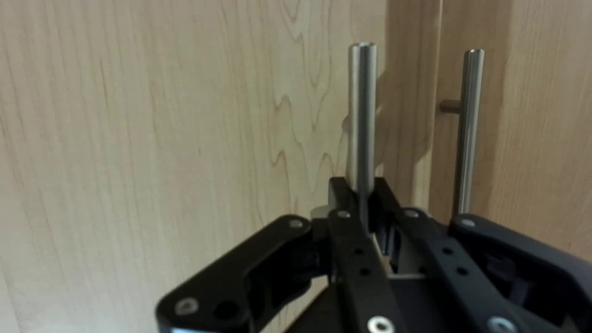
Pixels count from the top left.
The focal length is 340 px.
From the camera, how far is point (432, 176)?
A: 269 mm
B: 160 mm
A: 269 mm
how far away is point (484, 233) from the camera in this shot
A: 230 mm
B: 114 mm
B: 114 mm
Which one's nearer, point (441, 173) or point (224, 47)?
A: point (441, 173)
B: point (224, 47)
B: point (224, 47)
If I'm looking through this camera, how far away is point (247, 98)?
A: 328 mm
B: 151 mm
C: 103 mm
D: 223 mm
D: 223 mm
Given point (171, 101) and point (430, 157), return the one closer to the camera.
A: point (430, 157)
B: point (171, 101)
B: point (171, 101)
